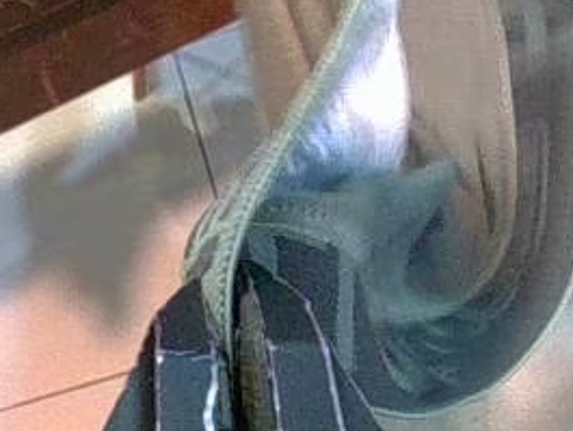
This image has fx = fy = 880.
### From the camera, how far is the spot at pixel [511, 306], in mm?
162 millimeters

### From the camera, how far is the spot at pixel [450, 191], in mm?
173 millimeters

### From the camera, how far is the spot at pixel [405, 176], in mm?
160 millimeters

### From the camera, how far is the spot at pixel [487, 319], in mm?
159 millimeters

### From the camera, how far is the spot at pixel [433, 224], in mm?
168 millimeters

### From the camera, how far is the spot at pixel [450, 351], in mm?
148 millimeters

